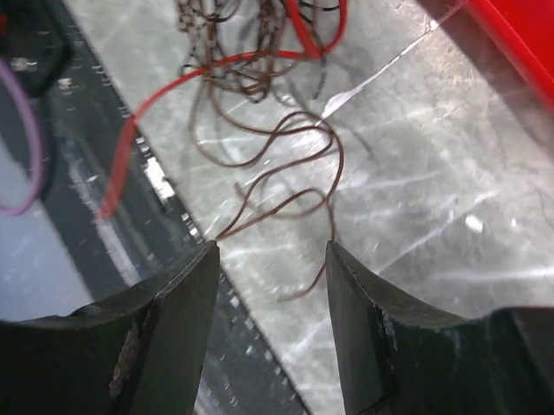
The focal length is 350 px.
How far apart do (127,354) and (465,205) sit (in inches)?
5.89

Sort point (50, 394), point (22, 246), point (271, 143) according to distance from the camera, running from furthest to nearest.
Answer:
1. point (22, 246)
2. point (271, 143)
3. point (50, 394)

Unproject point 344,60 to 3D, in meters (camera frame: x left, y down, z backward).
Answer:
(-0.034, -0.074, -0.172)

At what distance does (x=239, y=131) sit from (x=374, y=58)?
8.3 centimetres

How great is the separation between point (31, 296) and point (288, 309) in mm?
248

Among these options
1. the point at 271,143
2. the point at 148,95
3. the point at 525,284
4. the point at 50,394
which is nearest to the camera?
the point at 50,394

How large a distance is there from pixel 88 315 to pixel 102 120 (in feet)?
0.701

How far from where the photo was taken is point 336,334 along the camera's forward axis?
118 millimetres

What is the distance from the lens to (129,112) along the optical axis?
0.237 meters

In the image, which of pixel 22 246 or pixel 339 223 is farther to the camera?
pixel 22 246

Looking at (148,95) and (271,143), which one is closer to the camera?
(271,143)

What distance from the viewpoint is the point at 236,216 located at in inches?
8.27

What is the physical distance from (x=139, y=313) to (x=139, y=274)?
0.619ft

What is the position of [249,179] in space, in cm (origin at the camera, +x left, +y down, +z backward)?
(1.6, -1.6, -20.3)

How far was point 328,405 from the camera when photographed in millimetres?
199

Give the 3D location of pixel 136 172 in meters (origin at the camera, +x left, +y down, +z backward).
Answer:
(0.097, -0.025, -0.239)

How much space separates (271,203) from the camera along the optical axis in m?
0.199

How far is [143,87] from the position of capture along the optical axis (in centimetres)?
23.0

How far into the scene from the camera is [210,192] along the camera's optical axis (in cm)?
21.6

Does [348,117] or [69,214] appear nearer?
[348,117]

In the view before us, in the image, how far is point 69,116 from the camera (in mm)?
259

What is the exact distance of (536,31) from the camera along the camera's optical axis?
0.359ft

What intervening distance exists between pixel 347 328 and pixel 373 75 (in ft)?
0.409
